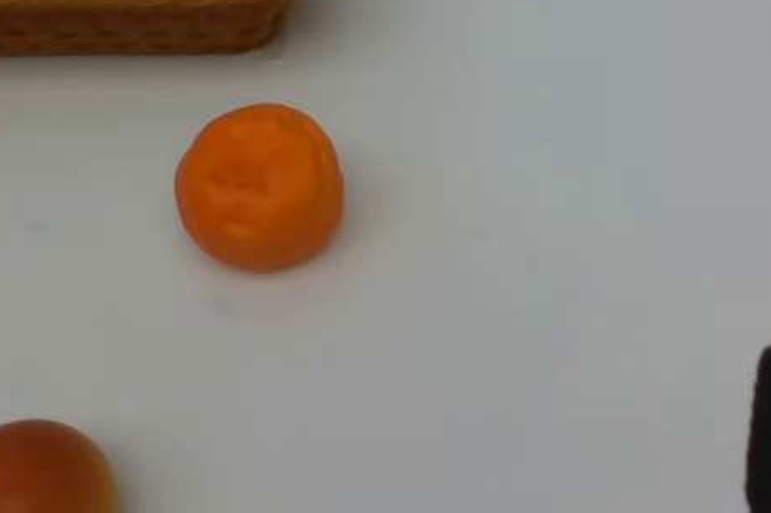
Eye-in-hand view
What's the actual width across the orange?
Something like 7.1 cm.
